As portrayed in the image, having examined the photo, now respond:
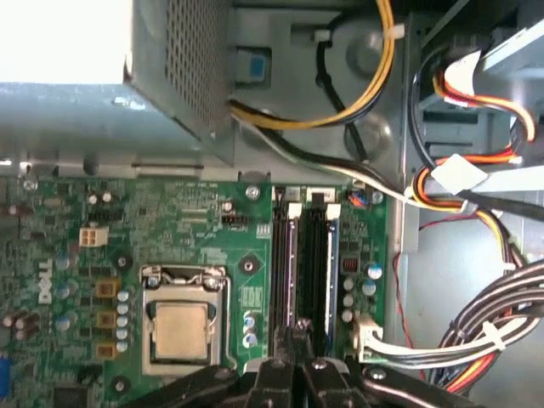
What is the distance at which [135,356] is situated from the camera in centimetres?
19.9

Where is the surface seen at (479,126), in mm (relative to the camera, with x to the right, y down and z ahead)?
(127, -50, 203)

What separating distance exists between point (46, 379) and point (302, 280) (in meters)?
0.17

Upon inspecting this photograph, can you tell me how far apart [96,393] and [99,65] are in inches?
8.38

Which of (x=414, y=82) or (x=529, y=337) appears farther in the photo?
(x=529, y=337)

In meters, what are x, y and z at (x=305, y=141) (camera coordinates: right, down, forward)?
(0.021, -0.041, 0.208)

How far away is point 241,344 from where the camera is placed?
0.20 metres

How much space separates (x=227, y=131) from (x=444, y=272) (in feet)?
0.53

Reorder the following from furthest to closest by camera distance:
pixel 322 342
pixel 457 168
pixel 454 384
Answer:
pixel 322 342 > pixel 454 384 > pixel 457 168

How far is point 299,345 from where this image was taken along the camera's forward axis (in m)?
0.13

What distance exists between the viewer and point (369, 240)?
0.654 ft

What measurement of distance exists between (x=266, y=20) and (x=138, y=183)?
12.7cm

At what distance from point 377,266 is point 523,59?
116mm

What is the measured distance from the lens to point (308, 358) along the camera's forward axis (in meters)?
0.11

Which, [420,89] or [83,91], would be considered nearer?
[83,91]

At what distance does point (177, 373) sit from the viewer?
196 millimetres

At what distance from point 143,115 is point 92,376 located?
0.620 feet

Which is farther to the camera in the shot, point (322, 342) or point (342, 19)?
point (342, 19)

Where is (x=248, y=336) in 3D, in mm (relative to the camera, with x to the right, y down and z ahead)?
(-13, 75, 197)

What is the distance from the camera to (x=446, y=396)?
0.279 ft

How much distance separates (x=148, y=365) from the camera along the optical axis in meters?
0.20

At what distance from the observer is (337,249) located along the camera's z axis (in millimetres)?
178

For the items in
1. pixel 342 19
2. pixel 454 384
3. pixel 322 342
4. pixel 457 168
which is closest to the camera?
pixel 457 168
